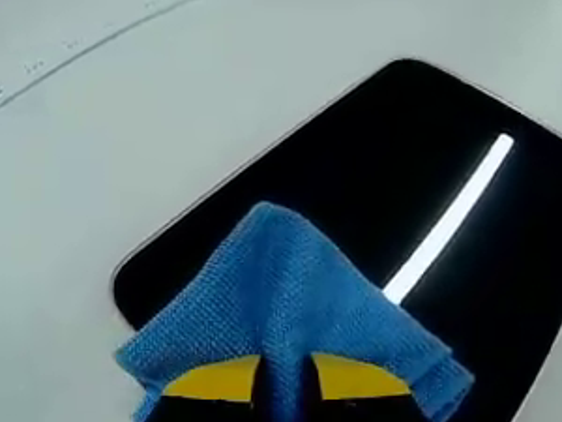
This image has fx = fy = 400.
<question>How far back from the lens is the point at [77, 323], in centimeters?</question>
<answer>Somewhere near 15.2 centimeters.</answer>
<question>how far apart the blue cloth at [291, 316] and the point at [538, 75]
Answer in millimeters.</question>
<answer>Close to 257 millimeters.</answer>
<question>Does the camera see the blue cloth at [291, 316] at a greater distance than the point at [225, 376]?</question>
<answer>Yes</answer>
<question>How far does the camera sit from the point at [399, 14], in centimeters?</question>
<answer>Approximately 29.1 centimeters.</answer>
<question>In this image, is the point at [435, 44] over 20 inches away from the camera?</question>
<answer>No</answer>
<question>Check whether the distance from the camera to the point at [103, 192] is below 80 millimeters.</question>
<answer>No</answer>
